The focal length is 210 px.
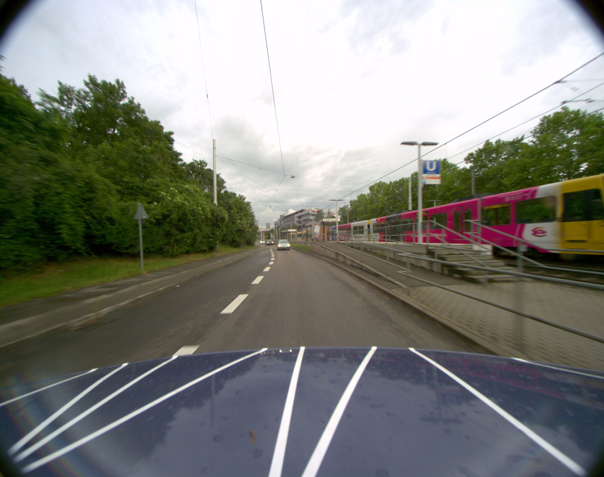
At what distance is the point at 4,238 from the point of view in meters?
6.06

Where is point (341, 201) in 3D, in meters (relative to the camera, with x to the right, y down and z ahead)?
(3.60, -3.66, 19.87)

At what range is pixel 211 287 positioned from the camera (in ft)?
25.8

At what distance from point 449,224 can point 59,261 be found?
20023 millimetres

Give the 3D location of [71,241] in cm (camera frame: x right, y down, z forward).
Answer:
(-836, 2, 765)

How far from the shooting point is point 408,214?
18.5 meters

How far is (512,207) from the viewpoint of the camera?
413 inches

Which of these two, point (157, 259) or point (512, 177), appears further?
point (512, 177)

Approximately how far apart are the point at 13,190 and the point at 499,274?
13.7 m

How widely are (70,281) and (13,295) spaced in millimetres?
1443

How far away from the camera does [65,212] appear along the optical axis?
672cm

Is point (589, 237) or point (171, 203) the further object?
point (171, 203)

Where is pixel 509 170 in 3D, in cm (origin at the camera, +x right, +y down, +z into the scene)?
(2763, -943, 2833)

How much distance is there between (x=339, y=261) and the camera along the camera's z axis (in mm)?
12201

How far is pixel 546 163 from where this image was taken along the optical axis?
23.6 meters

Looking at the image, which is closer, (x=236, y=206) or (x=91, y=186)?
(x=91, y=186)

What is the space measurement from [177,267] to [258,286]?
7.35 metres

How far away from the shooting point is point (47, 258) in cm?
788

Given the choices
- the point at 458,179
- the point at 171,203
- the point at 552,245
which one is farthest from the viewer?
the point at 458,179

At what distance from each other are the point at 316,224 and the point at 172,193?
13520 mm

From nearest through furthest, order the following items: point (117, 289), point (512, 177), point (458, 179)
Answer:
1. point (117, 289)
2. point (512, 177)
3. point (458, 179)

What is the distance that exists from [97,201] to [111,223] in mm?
2325

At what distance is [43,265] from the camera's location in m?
7.52
